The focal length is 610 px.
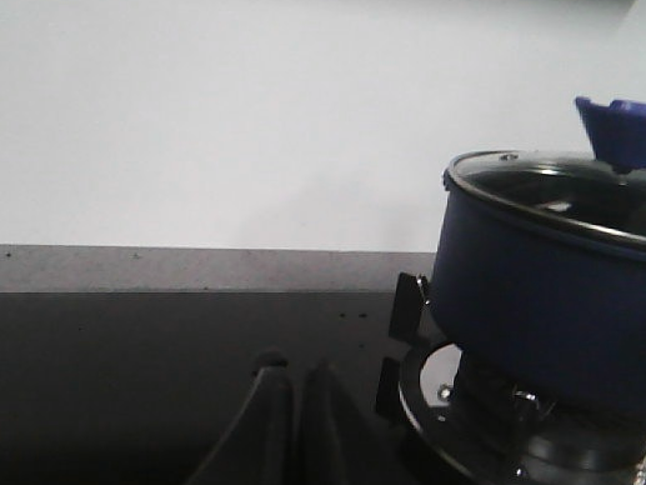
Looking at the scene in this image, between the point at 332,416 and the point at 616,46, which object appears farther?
the point at 616,46

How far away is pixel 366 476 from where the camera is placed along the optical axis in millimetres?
78

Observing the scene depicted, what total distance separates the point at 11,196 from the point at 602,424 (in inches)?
17.95

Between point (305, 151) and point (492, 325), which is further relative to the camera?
point (305, 151)

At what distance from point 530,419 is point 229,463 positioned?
0.267 metres

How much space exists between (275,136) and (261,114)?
0.024m

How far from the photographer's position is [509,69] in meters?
0.575

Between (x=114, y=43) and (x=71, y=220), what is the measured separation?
0.153 metres

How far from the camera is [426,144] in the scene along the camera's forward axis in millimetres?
582

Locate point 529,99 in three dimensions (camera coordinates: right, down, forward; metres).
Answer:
(0.194, -0.135, 0.592)

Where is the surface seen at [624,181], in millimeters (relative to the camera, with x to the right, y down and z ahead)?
(149, -30, 314)

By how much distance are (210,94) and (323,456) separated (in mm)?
465

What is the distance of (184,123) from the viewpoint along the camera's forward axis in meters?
0.516

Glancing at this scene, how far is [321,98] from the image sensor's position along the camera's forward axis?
540mm

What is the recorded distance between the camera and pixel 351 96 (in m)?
0.546

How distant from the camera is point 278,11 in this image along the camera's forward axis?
1.651 ft

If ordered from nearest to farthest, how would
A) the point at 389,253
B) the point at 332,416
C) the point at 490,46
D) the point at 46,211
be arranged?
the point at 332,416
the point at 46,211
the point at 490,46
the point at 389,253

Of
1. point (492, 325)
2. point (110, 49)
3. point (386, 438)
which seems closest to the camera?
point (492, 325)

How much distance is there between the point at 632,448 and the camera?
1.062ft

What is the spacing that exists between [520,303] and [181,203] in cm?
34.0

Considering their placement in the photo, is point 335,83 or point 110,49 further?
point 335,83

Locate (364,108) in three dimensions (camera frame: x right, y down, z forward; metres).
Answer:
(0.037, -0.120, 0.553)

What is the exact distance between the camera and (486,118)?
1.928 feet
